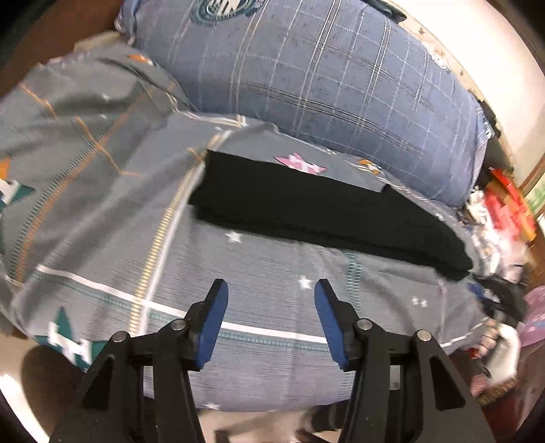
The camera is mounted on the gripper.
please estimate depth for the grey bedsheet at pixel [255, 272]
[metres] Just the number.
0.217
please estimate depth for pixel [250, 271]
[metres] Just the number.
0.215
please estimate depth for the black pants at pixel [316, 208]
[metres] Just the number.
0.269
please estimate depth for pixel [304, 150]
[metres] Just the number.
0.413
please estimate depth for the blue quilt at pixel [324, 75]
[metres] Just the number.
0.378
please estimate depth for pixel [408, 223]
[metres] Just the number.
0.314
